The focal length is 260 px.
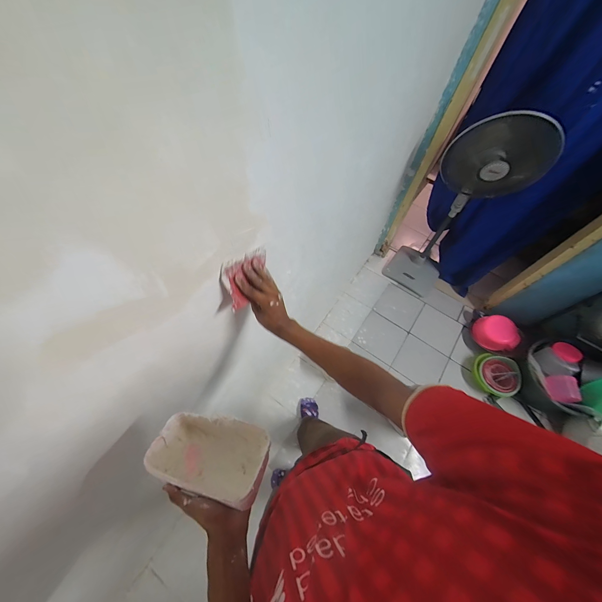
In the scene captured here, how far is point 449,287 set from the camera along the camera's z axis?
6.278 feet

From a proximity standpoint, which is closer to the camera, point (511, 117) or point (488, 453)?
point (488, 453)

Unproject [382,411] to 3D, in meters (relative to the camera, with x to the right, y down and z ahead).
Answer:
(0.146, 0.197, 0.467)

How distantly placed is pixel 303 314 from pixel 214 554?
5.049 ft

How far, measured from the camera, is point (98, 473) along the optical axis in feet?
3.572

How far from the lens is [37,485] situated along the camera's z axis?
384mm

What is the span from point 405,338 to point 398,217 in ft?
2.770

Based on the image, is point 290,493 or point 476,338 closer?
point 290,493

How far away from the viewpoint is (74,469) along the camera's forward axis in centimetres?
42.4

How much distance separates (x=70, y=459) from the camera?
1.353 feet

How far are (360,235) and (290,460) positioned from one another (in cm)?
157.4

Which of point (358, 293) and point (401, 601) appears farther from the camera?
point (358, 293)

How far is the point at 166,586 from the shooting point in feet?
3.737

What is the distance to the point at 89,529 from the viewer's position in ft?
3.360

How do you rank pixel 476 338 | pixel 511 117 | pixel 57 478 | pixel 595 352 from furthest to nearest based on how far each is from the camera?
pixel 476 338 > pixel 595 352 > pixel 511 117 > pixel 57 478

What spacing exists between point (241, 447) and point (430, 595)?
0.363 meters

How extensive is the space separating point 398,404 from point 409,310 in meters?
1.584

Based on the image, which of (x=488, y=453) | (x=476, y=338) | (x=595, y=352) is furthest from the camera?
(x=476, y=338)

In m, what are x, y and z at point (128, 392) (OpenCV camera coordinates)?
(-0.309, 0.164, 0.468)

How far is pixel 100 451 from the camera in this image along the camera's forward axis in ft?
1.498

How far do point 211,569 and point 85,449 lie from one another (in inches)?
10.76

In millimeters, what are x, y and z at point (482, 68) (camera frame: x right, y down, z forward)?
(737, -945, 1060)

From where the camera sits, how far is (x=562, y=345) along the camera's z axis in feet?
4.769
